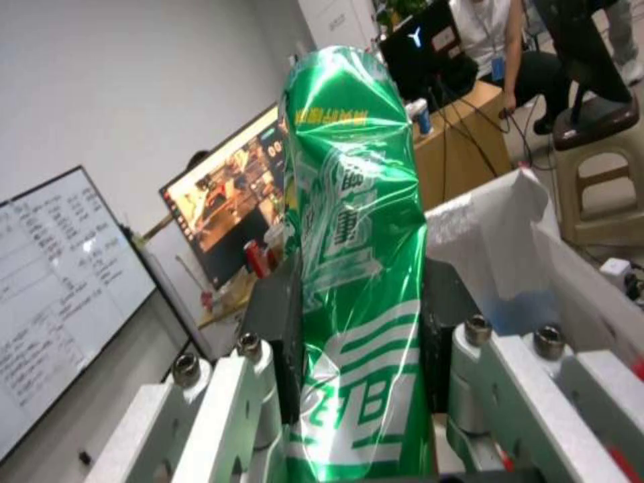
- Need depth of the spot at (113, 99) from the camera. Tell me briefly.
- Roughly 2.75 m.
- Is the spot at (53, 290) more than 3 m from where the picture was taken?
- no
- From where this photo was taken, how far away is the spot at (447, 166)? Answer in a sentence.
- It's roughly 1.43 m from the lens.
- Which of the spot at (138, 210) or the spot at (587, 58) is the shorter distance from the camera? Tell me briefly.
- Looks like the spot at (587, 58).
